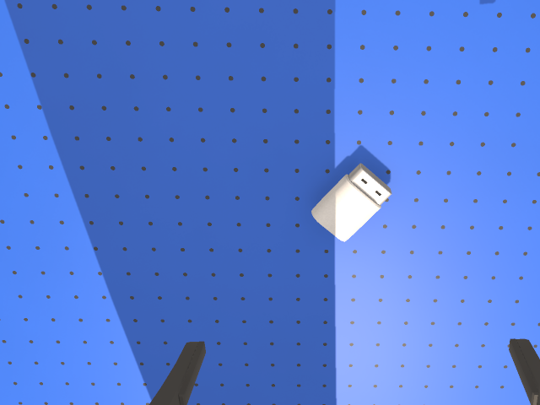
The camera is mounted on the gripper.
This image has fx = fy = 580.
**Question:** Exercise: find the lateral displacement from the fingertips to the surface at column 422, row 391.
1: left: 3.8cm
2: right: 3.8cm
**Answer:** 2: right: 3.8cm

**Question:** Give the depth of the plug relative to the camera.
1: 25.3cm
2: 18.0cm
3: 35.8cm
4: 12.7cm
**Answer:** 1: 25.3cm

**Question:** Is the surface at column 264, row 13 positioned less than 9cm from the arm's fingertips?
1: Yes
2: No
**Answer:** 2: No

